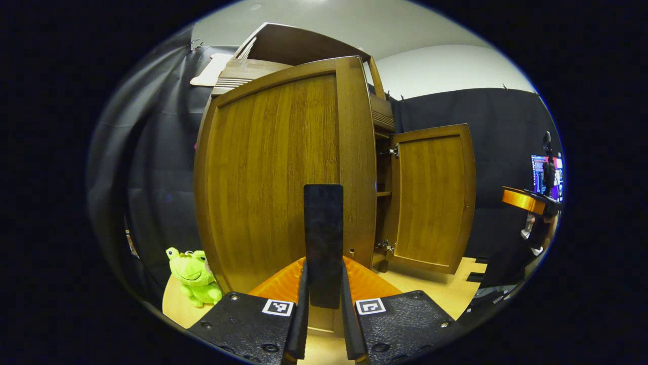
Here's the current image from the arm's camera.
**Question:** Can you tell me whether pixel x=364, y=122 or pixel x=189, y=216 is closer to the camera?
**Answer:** pixel x=364, y=122

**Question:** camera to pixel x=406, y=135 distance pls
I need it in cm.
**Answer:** 44.5

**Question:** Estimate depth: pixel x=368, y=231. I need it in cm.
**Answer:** 13.6

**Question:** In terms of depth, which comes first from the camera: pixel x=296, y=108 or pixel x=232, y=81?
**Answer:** pixel x=296, y=108

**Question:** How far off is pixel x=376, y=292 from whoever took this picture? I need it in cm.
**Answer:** 7.3

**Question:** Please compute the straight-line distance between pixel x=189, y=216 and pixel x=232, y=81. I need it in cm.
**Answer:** 57.2

